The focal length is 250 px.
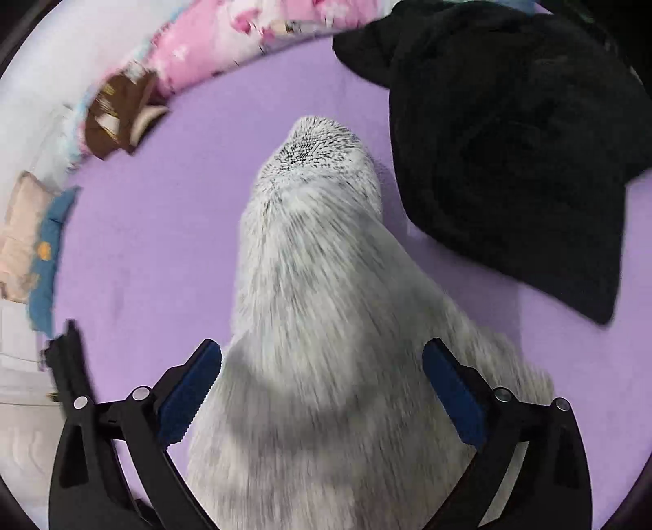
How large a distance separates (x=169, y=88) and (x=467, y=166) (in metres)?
0.674

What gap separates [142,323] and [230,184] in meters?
0.274

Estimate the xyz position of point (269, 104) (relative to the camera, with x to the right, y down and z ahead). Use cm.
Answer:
(-8.5, -26.9, 33.2)

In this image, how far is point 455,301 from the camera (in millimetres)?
191

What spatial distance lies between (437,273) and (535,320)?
0.104m

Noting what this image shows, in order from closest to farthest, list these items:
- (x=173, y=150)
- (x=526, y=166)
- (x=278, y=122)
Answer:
(x=526, y=166) < (x=278, y=122) < (x=173, y=150)

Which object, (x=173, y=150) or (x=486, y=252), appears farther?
(x=173, y=150)

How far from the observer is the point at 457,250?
0.646ft

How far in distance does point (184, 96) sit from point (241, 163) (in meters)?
0.388

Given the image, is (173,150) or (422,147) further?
(173,150)

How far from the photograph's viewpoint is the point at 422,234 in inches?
8.51

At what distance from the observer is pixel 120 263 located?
1.356 ft

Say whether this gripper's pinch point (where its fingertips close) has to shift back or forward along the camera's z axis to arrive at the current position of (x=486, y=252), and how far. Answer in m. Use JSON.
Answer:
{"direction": "forward", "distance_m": 0.051}

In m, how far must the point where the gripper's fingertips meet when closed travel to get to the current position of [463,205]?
0.167

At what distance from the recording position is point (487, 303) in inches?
7.07

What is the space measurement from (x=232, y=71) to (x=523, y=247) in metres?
0.618

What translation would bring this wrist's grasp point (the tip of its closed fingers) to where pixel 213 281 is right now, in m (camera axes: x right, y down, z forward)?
(-0.137, -0.026, 0.167)

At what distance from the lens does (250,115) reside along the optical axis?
34.2 centimetres

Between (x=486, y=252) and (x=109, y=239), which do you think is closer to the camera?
(x=486, y=252)

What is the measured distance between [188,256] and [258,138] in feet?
0.648

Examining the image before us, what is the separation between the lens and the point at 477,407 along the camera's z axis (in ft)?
0.203

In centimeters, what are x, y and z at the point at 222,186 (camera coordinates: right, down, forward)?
(-14.3, -12.4, 33.0)

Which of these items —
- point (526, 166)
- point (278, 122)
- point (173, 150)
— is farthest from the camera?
point (173, 150)

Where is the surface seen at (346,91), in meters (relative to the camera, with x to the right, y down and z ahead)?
(0.035, -0.261, 0.295)

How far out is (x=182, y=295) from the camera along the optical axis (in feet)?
1.027

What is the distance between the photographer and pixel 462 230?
191 mm

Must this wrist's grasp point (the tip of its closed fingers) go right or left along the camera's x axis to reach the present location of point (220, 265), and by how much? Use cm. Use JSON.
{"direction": "left", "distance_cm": 12.8}
